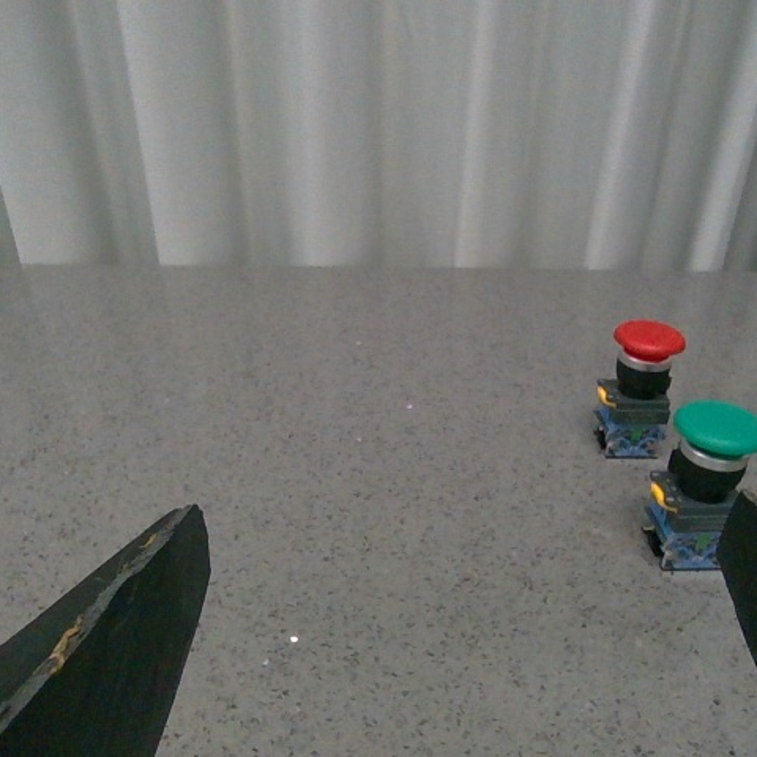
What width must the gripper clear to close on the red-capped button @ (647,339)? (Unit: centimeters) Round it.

approx. 4 cm

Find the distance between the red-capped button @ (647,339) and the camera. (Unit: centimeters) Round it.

approx. 34 cm

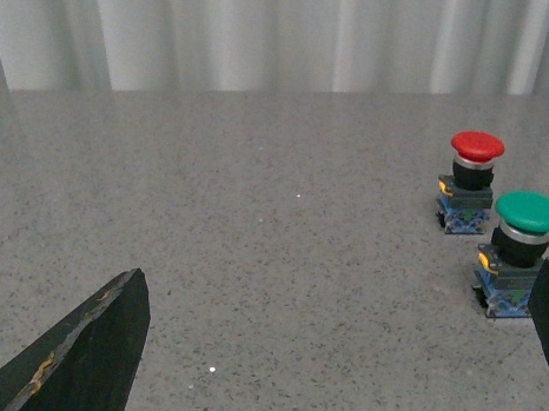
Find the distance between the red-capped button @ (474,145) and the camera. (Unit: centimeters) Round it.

approx. 34 cm

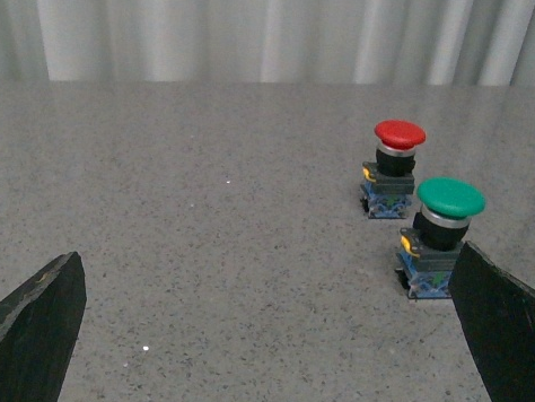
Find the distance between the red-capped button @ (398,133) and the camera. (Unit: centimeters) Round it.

approx. 34 cm

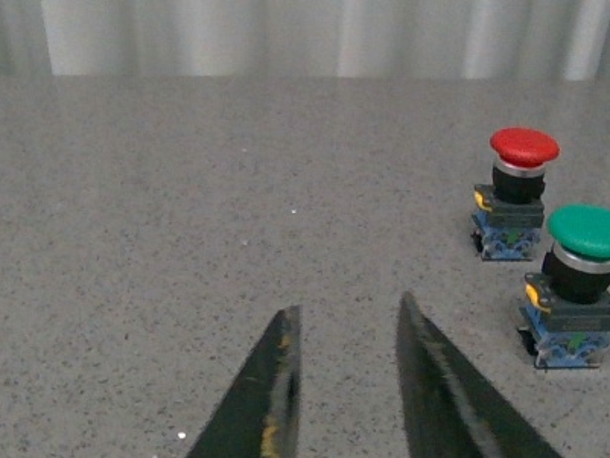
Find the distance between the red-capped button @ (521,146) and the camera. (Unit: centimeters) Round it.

approx. 34 cm

